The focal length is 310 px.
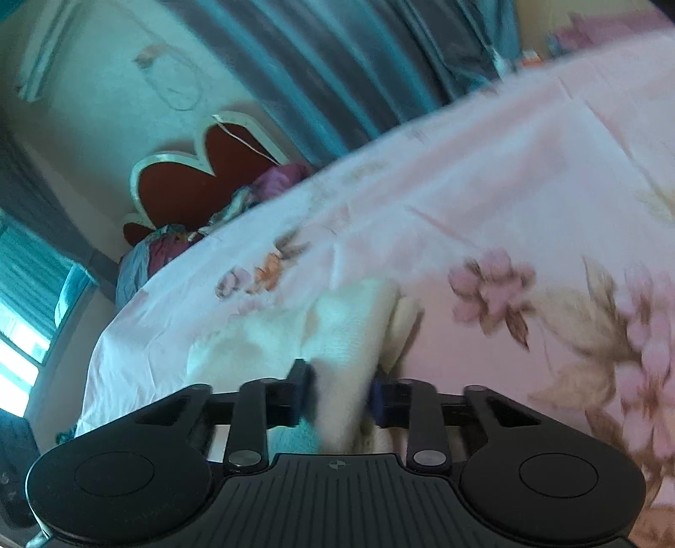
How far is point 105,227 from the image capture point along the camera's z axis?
1.827 meters

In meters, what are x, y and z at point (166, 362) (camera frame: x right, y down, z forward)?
(-0.199, 0.083, 0.322)

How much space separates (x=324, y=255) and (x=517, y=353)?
0.169 m

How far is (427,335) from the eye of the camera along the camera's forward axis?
6.51 inches

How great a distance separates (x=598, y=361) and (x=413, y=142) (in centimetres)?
25.7

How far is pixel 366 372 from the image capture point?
4.92 inches

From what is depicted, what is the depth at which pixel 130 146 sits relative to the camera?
4.700 ft

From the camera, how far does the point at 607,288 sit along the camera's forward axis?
113mm

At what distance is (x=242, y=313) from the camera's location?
28.0 centimetres

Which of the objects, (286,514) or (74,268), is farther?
(74,268)

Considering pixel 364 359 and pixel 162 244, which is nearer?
pixel 364 359

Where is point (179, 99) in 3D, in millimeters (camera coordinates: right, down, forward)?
(-799, -969, 1228)

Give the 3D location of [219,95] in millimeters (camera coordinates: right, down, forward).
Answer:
(-568, -942, 1229)

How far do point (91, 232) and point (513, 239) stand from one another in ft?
8.141

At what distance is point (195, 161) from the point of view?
1.471 metres

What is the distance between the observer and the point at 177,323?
1.170ft

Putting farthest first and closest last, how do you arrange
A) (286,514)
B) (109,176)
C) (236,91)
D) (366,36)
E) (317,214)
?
1. (109,176)
2. (236,91)
3. (366,36)
4. (317,214)
5. (286,514)

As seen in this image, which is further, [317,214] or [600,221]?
[317,214]

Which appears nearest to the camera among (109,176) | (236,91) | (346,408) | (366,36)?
(346,408)

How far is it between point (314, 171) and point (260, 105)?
428 mm

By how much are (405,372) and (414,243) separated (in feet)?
0.294

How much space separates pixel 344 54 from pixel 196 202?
3.774ft

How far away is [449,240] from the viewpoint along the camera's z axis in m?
0.189
